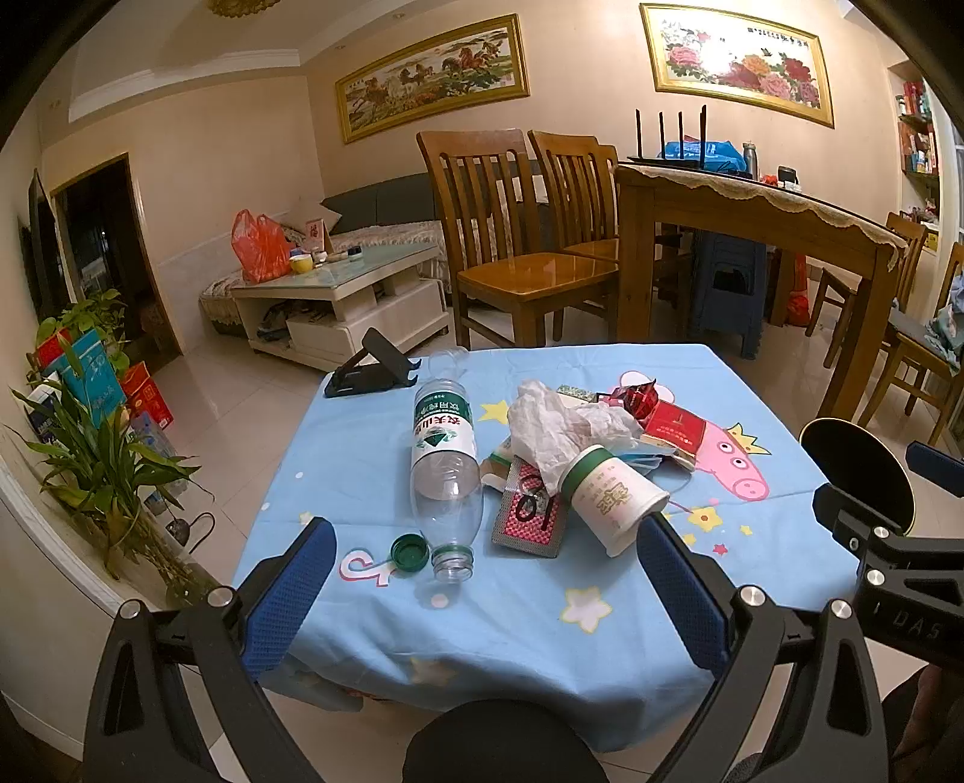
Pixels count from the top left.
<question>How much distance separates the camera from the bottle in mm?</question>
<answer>312</answer>
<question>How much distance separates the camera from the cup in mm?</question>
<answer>242</answer>
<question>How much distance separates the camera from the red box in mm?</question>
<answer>351</answer>
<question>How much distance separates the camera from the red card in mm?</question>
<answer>297</answer>
